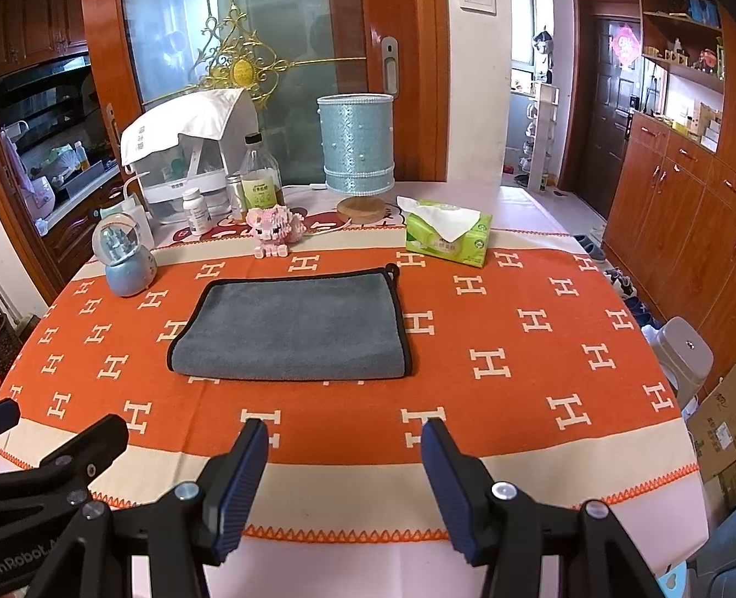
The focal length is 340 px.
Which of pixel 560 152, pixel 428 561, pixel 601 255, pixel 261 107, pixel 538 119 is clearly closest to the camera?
pixel 428 561

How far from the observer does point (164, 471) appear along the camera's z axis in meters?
0.273

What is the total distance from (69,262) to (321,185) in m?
1.370

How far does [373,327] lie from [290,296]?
0.135 meters

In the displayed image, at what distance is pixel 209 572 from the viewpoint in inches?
7.84

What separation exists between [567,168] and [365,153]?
312.0 centimetres

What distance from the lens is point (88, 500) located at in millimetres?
59

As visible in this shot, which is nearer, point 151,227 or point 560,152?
point 151,227

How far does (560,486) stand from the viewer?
257 millimetres

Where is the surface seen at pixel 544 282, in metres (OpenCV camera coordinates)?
(0.292, -0.034, 0.502)

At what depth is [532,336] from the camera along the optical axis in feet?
1.353

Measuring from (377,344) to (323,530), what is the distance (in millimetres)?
212

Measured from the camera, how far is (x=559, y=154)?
269.0 centimetres

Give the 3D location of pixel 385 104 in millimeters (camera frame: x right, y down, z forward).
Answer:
(35, -338, 512)

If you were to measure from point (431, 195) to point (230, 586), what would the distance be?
0.806m

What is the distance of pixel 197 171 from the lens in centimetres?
65.1

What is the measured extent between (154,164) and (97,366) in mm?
513

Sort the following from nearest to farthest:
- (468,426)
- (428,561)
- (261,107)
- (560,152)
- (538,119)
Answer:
(428,561), (468,426), (261,107), (538,119), (560,152)

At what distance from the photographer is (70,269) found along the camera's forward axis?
115.6 cm

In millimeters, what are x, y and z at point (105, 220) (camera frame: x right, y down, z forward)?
(-449, -154, 442)

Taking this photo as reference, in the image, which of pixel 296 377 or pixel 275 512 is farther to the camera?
pixel 296 377

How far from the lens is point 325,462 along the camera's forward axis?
294 mm

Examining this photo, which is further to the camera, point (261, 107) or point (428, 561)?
point (261, 107)
